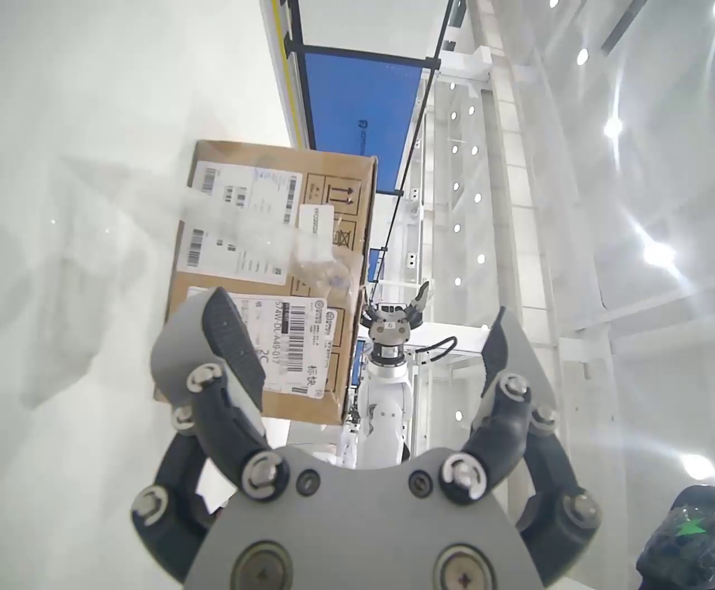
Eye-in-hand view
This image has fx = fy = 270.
Along the camera's viewing axis, pixel (134, 423) is 19.7 cm out.
Pixel (103, 414) appears at a camera distance of 17.0 cm.
The estimated distance from pixel (385, 38) to pixel (293, 353) is 248.6 cm.
The estimated depth of pixel (359, 195) from the camera is 23.2 cm.
The picture puts pixel (293, 353) at a depth of 22.3 cm.
The estimated depth of pixel (119, 159) from the camera is 16.4 cm.
From the lens, pixel (283, 65) is about 196.0 cm away.
